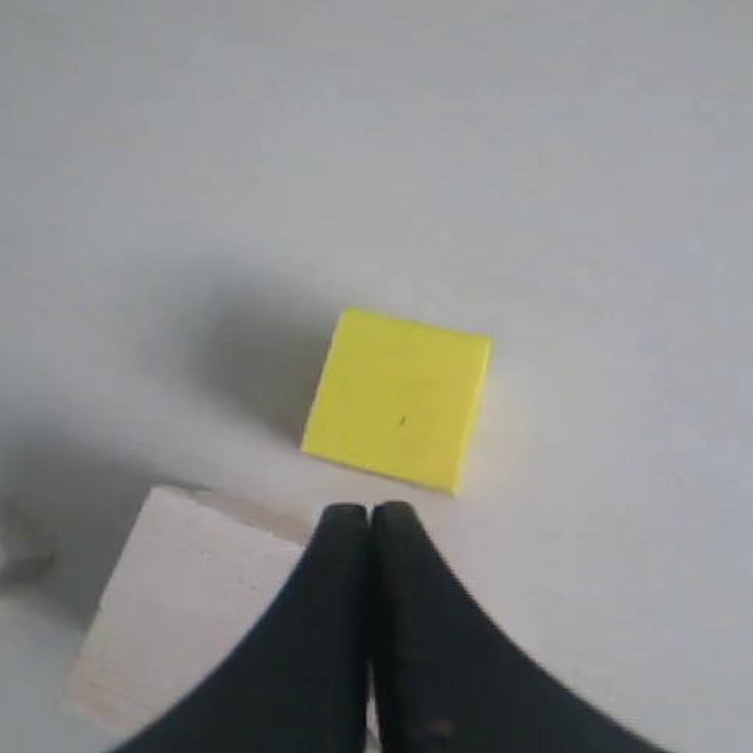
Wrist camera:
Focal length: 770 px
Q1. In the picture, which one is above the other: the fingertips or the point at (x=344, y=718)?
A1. The fingertips.

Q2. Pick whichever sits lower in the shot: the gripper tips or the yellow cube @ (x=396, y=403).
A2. The gripper tips.

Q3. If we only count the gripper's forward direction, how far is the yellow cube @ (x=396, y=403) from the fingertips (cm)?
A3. 16.3 cm.

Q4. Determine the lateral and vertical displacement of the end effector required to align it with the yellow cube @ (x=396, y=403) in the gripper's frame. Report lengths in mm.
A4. 14 mm to the right, 48 mm down.

